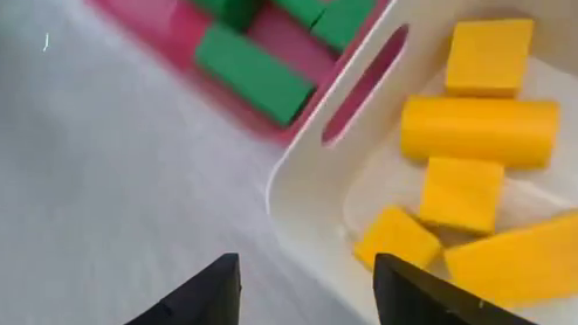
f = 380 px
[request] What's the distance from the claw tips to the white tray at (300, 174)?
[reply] 6.7cm
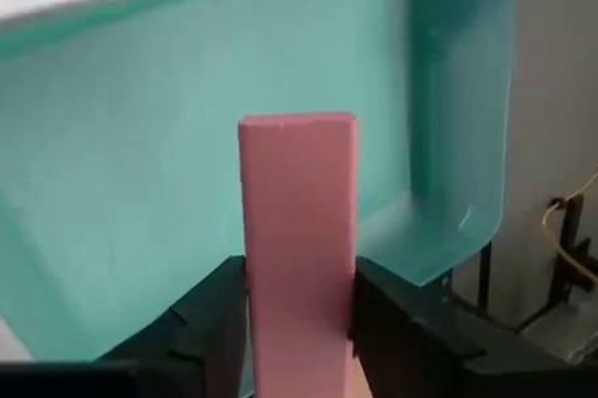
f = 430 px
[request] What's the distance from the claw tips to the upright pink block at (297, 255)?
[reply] 1.7cm
